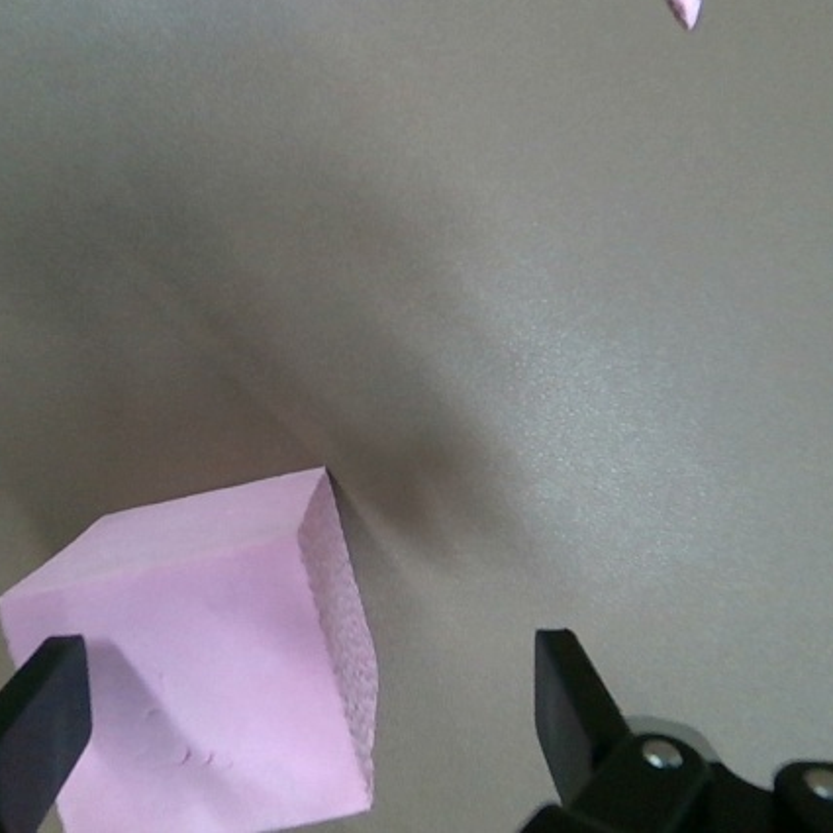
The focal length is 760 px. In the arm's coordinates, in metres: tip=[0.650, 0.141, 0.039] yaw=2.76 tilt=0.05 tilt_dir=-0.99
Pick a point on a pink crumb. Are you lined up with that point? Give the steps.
Pink crumb: at (683, 6)
Where the gripper would land: (313, 641)
Error right in the image ≈ 0.091 m
Error up in the image ≈ 0.146 m
Image right, in the arm's axes = (cos(yaw), sin(yaw)) = (cos(2.76), sin(2.76)) = (-0.928, 0.372)
Image up, in the arm's axes = (-sin(yaw), cos(yaw)) = (-0.372, -0.928)
Move = error right · image right + error up · image up = 0.091 · (-0.928, 0.372) + 0.146 · (-0.372, -0.928) = (-0.139, -0.102) m
Goal = tip + move = (0.650, 0.141) + (-0.139, -0.102) = (0.511, 0.039) m
Length of the move = √((-0.139)² + (-0.102)²) = 0.172 m
Lined up (within 0.02 m)? 0.172 ≥ 0.02, so no
